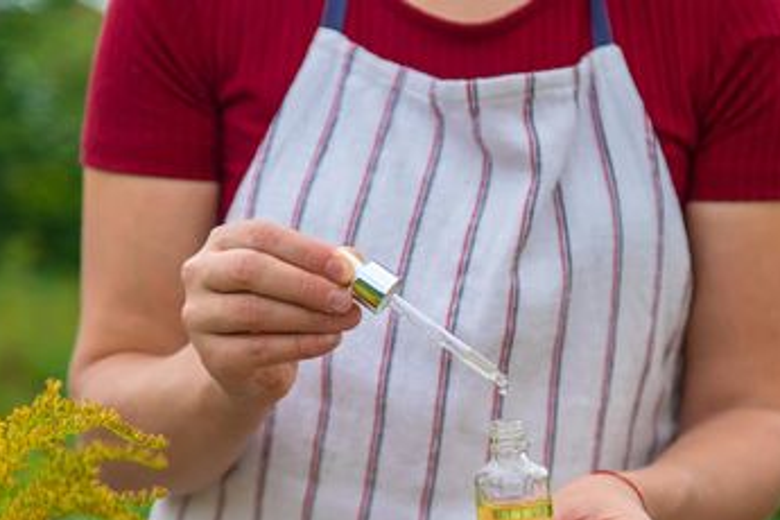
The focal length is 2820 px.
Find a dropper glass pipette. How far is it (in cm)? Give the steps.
Position in the image: (387, 295)
Edge pixels: (338, 252), (507, 387)
Size in the image = sqrt((507 - 338)**2 + (387 - 252)**2) = 216 px
Actual size ~ 10.8 cm
Depth = focal length * actual size / size in the image = 2820 * 10.8 / 216 = 141.0 cm
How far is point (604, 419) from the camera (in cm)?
169.3
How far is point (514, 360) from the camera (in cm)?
165.9
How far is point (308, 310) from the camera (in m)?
1.442
